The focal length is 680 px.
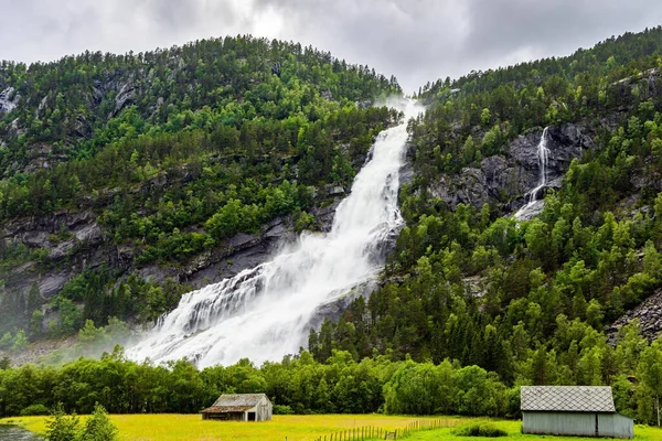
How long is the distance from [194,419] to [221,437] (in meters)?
21.5

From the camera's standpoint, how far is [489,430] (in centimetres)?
5956

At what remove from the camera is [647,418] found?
74.1 meters

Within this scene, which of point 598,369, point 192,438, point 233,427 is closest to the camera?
point 192,438

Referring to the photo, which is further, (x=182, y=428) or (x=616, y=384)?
(x=616, y=384)

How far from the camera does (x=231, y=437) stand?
5822 centimetres

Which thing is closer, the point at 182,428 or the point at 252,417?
the point at 182,428

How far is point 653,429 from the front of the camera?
67.8 metres

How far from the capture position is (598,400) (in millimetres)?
62625

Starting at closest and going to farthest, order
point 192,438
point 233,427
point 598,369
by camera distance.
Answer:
point 192,438 < point 233,427 < point 598,369

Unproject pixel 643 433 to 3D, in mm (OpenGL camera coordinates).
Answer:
(29224, -19947, -63219)

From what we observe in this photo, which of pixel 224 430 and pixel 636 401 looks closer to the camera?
pixel 224 430

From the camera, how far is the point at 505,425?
232 ft

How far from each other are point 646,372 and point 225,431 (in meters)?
45.3

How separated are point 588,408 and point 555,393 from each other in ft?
11.1

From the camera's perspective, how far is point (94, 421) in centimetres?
4034

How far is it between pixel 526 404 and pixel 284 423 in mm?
25461

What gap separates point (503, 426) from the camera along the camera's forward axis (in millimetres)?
69125

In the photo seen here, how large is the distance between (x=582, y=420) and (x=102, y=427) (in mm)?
43710

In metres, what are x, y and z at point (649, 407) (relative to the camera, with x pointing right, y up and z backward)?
(34.72, -20.40, -73.81)

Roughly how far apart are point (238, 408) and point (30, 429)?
890 inches

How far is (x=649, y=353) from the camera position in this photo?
75.0 meters

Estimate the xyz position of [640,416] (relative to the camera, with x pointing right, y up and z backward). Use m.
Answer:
(34.16, -21.62, -74.69)
